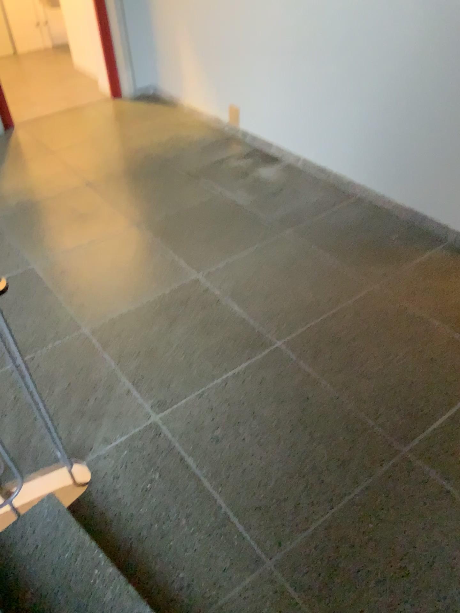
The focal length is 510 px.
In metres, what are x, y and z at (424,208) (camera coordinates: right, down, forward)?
(1.16, -0.54, 3.01)

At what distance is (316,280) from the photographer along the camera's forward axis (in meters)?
2.75

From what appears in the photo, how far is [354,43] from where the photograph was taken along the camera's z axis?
2.94 m

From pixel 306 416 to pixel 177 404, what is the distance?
1.79 ft

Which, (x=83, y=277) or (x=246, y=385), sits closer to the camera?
(x=246, y=385)

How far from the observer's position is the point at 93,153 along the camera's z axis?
4113 mm

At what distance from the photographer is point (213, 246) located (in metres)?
3.04

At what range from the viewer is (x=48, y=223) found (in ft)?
10.9

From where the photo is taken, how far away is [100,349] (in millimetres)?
2424

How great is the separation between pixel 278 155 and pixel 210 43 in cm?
108

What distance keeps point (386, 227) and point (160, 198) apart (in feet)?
4.92

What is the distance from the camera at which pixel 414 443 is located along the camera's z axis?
6.43 ft

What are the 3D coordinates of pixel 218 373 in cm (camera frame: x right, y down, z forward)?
(-5, 33, 229)

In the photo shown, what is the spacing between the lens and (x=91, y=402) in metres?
2.19

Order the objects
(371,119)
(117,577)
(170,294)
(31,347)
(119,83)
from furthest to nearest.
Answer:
(119,83) > (371,119) > (170,294) > (31,347) > (117,577)

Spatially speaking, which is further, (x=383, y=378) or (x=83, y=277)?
(x=83, y=277)

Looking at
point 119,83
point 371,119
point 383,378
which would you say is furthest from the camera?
point 119,83

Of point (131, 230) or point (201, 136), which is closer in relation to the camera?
point (131, 230)

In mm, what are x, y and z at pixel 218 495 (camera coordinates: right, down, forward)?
(-39, 705, 1833)

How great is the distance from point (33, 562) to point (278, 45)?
3282 millimetres

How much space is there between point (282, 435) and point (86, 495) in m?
0.77

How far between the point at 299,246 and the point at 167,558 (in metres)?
1.86

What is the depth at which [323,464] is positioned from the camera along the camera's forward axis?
6.27 feet
